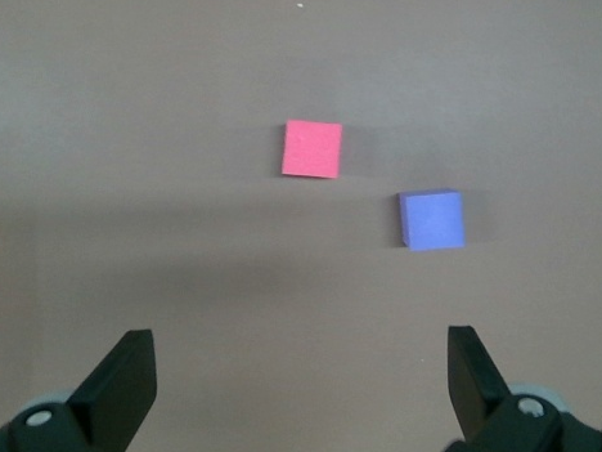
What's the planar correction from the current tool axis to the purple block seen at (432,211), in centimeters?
The gripper should go 12.0 centimeters right and 4.5 centimeters down.

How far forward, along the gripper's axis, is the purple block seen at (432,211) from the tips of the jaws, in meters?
Roughly 0.373 meters ahead of the tips.

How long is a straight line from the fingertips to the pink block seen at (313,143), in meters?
The gap is 0.382 meters.

